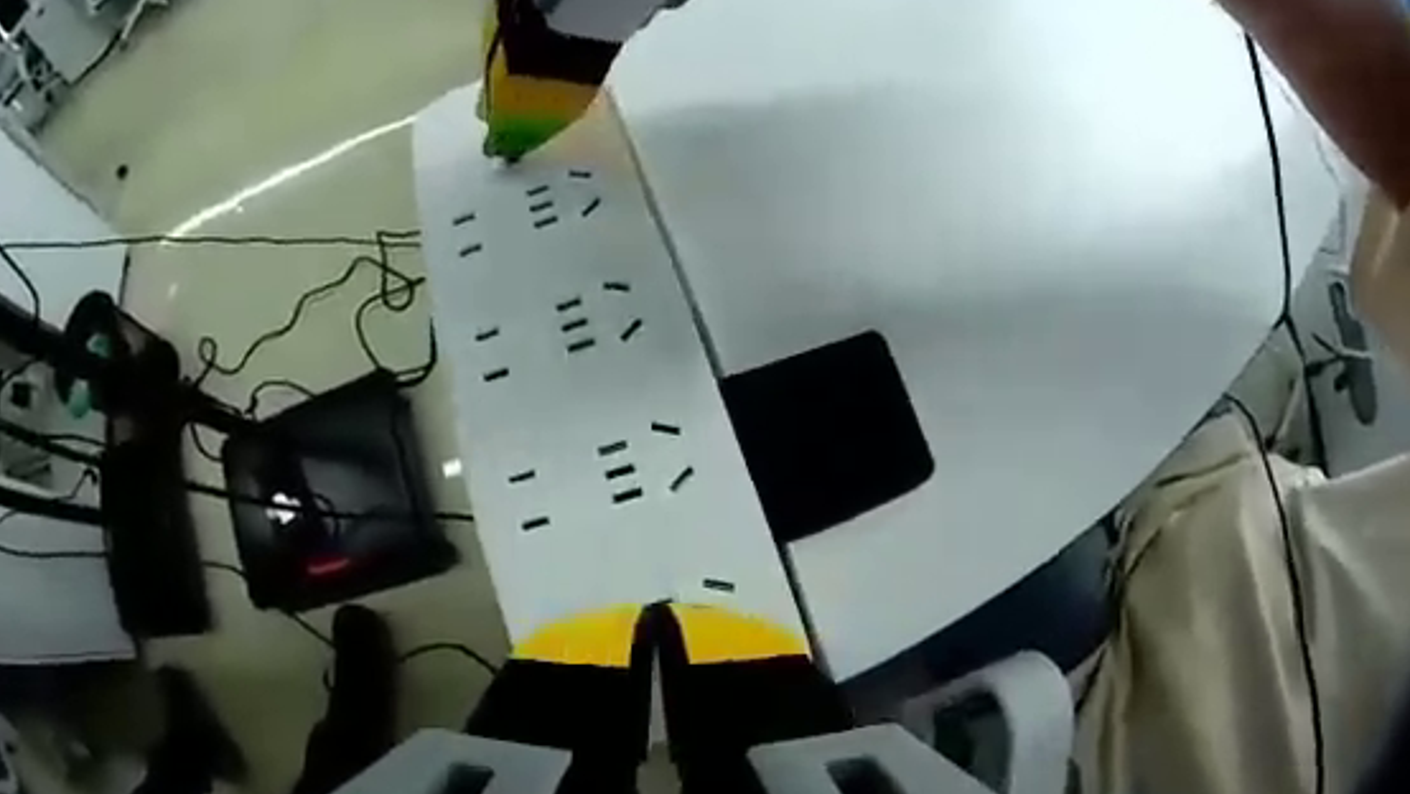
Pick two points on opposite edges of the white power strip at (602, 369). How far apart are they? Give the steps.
Actual size ≈ 6.9 cm
Edges: (460, 417), (699, 337)
Apparent size = √((699 - 460)² + (417 - 337)²) = 252 px
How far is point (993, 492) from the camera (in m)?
0.14
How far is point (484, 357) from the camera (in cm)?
14.6
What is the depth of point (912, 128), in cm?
19.0
